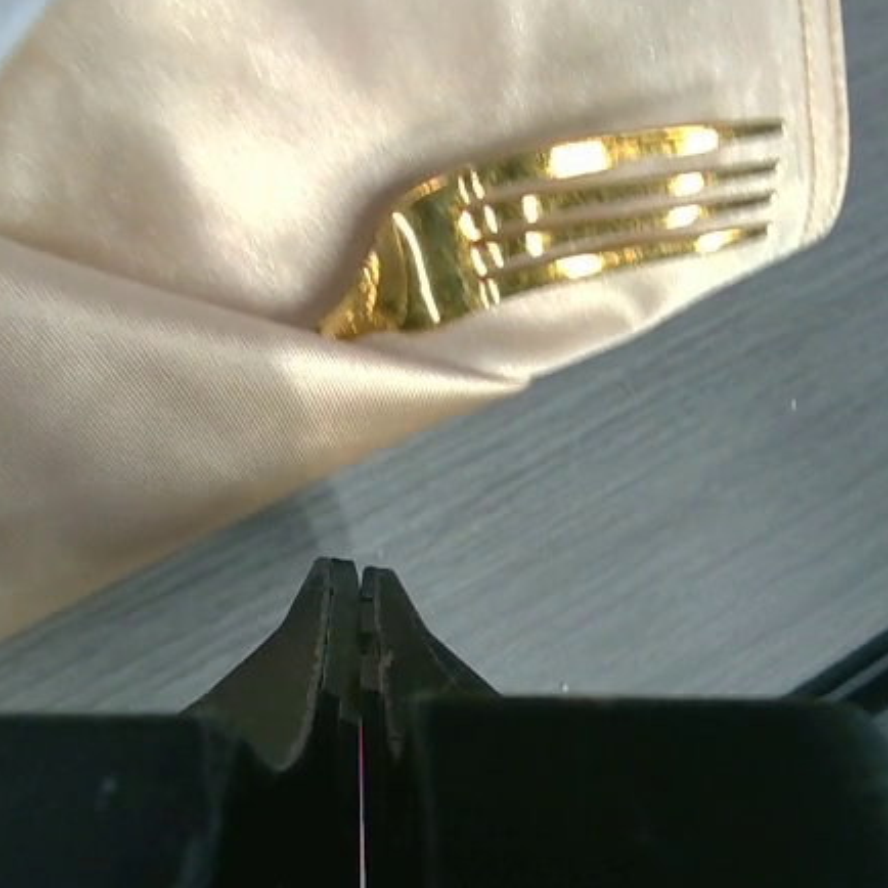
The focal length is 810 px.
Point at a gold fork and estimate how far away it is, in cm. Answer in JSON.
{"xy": [483, 234], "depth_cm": 13.8}
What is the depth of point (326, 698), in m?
0.085
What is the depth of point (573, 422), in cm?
17.7
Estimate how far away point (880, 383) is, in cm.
21.6
